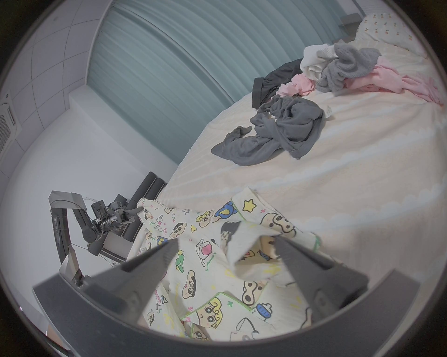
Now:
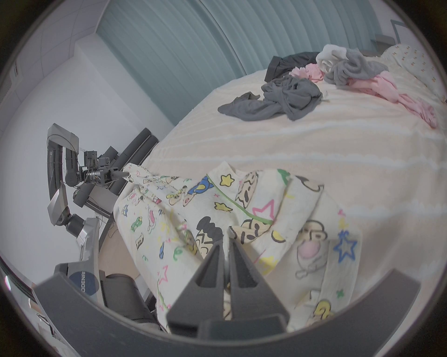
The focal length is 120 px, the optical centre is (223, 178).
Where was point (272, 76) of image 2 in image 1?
[259, 101]
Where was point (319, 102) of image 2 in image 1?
[323, 123]
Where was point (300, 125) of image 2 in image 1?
[310, 167]
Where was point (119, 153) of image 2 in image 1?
[128, 200]
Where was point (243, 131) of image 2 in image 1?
[240, 182]
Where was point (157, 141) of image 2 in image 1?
[163, 183]
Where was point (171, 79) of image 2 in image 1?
[165, 121]
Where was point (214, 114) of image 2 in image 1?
[209, 156]
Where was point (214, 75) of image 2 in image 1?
[204, 110]
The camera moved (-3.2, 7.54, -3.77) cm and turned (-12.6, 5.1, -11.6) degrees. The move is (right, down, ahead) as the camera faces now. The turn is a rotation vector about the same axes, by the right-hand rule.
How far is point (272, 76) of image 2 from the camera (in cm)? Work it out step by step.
Same point in image 1: (259, 101)
Lens distortion: too large to triangulate
Estimated depth ≈ 40.3 cm
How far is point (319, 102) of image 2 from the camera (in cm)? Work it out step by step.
Same point in image 1: (323, 123)
Lens distortion: too large to triangulate
Estimated depth ≈ 20.3 cm
